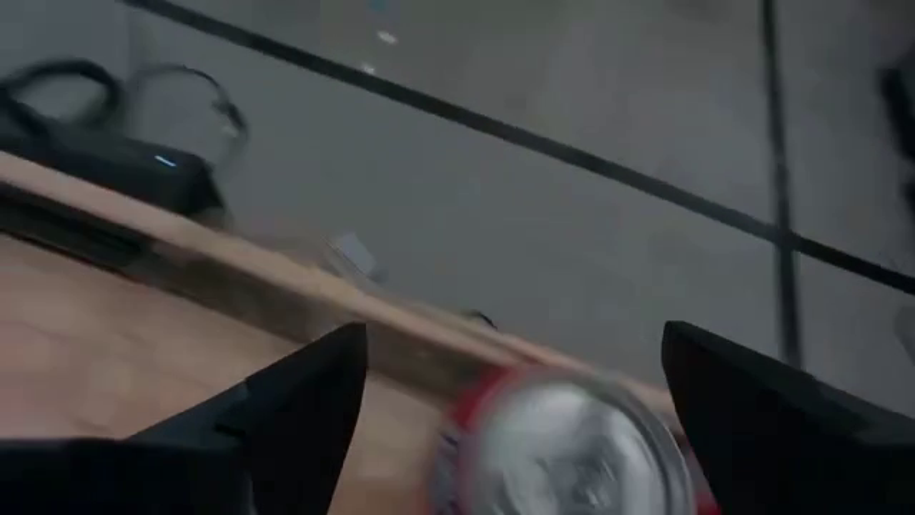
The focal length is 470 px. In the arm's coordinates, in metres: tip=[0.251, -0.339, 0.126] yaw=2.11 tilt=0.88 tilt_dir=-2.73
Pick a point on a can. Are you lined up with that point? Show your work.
Can: at (554, 448)
Spot straight below the gripper: (441, 431)
Error right in the image ~ 0.012 m
Error up in the image ~ -0.022 m
Image right, in the arm's axes = (cos(yaw), sin(yaw)) = (cos(2.11), sin(2.11)) = (-0.513, 0.858)
Image up, in the arm's axes = (-sin(yaw), cos(yaw)) = (-0.858, -0.513)
Move = error right * image right + error up * image up = 0.012 * (-0.513, 0.858) + (-0.022) * (-0.858, -0.513) = (0.013, 0.022) m
Target = tip + move = (0.251, -0.339) + (0.013, 0.022) = (0.264, -0.317) m
Distance to move = sqrt(0.013**2 + 0.022**2) = 0.026 m
Lined up (within 0.02 m)? 0.026 >= 0.02, so no
